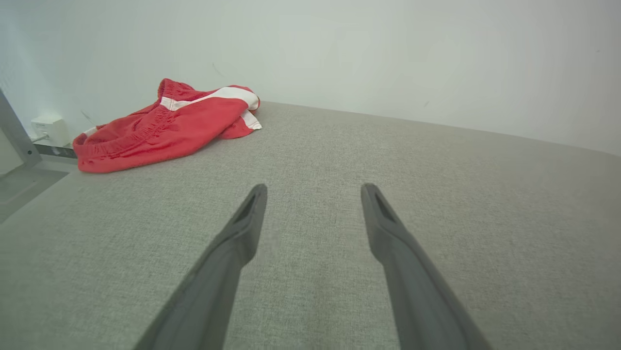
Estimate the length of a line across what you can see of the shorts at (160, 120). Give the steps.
True span ~ 25.9 cm
Edges: (72, 143), (257, 96)
Apparent span = sqrt((257 - 72)**2 + (143 - 96)**2) = 191 px
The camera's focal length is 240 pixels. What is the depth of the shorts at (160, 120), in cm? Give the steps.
Distance = focal length * true span / apparent span = 240 * 25.9 / 191 = 32.5 cm
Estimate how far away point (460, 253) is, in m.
0.213
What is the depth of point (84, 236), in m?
0.203
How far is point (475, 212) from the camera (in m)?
0.251
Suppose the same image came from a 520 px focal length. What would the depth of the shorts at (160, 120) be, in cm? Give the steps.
Distance = focal length * true span / apparent span = 520 * 25.9 / 191 = 70.5 cm
